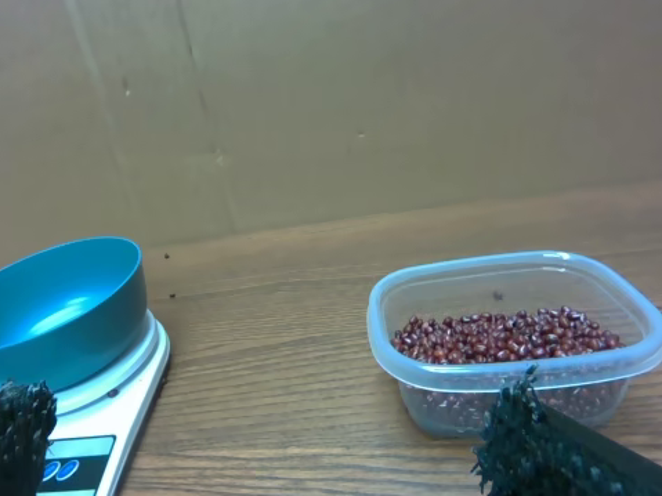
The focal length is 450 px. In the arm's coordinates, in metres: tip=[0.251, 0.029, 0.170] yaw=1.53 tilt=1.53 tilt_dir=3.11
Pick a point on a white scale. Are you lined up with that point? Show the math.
White scale: at (119, 399)
Going straight down, the gripper lands: below the image
Offset right in the image ≈ -0.156 m
Offset up in the image ≈ 0.185 m
Image right, in the arm's axes = (cos(yaw), sin(yaw)) = (cos(1.53), sin(1.53)) = (0.041, 0.999)
Image up, in the arm's axes = (-sin(yaw), cos(yaw)) = (-0.999, 0.041)
Move = offset right · image right + offset up · image up = -0.156 · (0.041, 0.999) + 0.185 · (-0.999, 0.041) = (-0.191, -0.148) m
Goal = tip + move = (0.251, 0.029) + (-0.191, -0.148) = (0.060, -0.119) m
Distance to move = √((-0.191)² + (-0.148)²) = 0.242 m
Lined up (within 0.02 m)? 0.242 ≥ 0.02, so no
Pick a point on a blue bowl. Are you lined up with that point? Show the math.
Blue bowl: at (43, 315)
Going straight down, the gripper lands: below the image
Offset right in the image ≈ -0.258 m
Offset up in the image ≈ 0.287 m
Image right, in the arm's axes = (cos(yaw), sin(yaw)) = (cos(1.53), sin(1.53)) = (0.041, 0.999)
Image up, in the arm's axes = (-sin(yaw), cos(yaw)) = (-0.999, 0.041)
Move = offset right · image right + offset up · image up = -0.258 · (0.041, 0.999) + 0.287 · (-0.999, 0.041) = (-0.297, -0.246) m
Goal = tip + move = (0.251, 0.029) + (-0.297, -0.246) = (-0.046, -0.217) m
Distance to move = √((-0.297)² + (-0.246)²) = 0.386 m
Lined up (within 0.02 m)? 0.386 ≥ 0.02, so no
